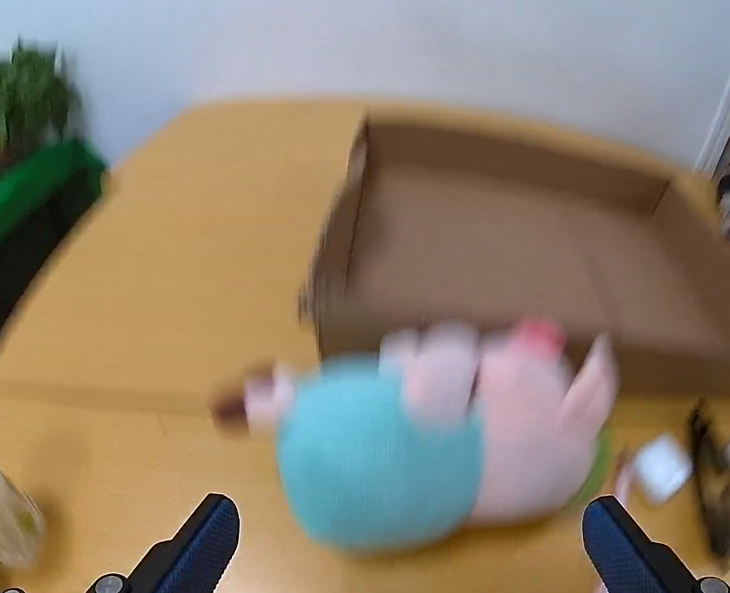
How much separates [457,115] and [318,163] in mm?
396

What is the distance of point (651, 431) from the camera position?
10.57 inches

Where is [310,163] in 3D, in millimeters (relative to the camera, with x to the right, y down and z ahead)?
(-80, -193, 571)

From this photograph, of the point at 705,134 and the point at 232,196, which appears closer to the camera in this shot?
the point at 232,196

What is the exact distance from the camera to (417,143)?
52.8 centimetres

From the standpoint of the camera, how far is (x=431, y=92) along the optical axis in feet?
2.800

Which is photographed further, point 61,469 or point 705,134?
point 705,134

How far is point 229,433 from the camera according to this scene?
0.855ft

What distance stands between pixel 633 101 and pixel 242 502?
108.2 centimetres

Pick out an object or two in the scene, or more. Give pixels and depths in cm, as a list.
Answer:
- plush (417,445): 17.0 cm

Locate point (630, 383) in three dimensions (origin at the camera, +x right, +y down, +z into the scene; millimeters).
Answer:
(211, 62, 275)

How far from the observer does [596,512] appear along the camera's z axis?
0.271 feet

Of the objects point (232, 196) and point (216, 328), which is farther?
point (232, 196)

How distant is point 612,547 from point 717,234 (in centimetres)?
51.6

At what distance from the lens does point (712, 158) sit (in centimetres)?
79.2

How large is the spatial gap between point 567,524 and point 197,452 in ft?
0.834

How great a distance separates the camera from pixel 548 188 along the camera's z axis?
0.539 metres

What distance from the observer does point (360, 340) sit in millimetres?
275
